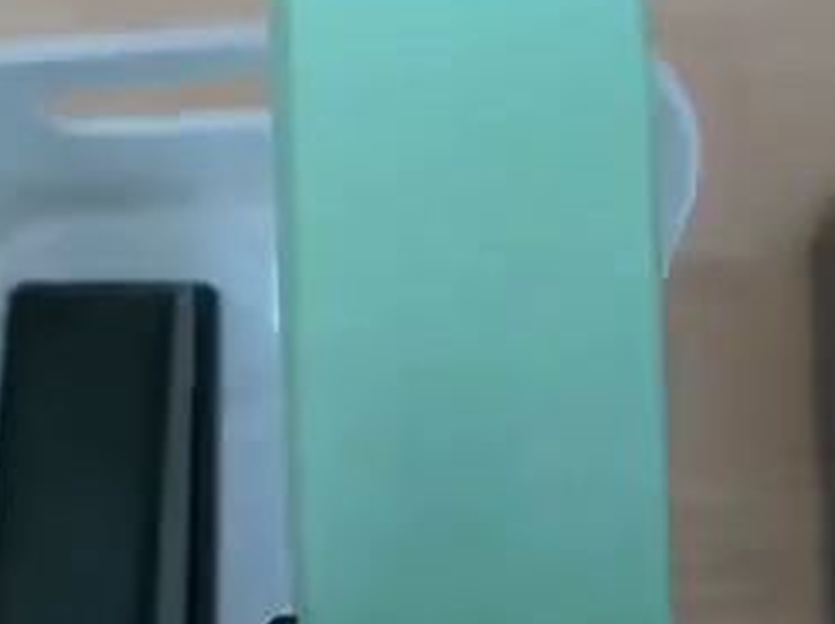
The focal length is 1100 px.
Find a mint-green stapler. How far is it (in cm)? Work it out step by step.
Pixel: (466, 320)
Endpoints: (292, 475), (666, 468)
Size in the image = √((666 − 292)² + (475 − 468)²) = 374 px
True size ≈ 2.7 cm
Distance = focal length × true size / size in the image = 1100 × 2.7 / 374 = 7.9 cm
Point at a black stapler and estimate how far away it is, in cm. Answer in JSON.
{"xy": [89, 578], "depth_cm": 18.1}
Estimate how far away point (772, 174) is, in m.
0.23
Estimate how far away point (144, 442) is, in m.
0.19
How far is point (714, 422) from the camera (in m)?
0.23
